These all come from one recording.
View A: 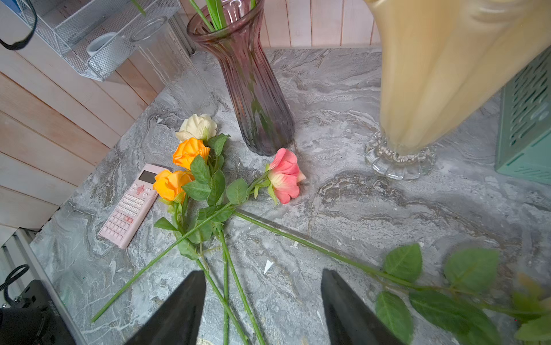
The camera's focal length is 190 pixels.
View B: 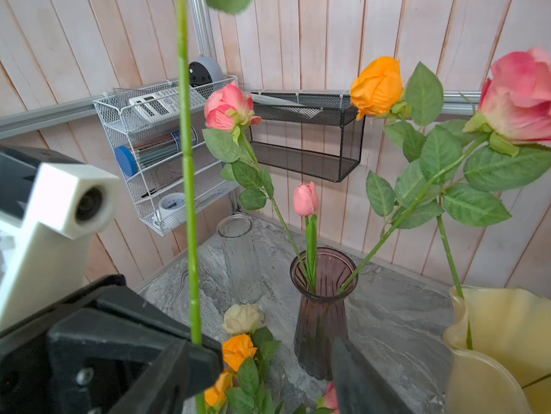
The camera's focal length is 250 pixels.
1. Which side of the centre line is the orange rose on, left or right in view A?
Left
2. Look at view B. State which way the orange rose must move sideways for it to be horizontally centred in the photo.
Left
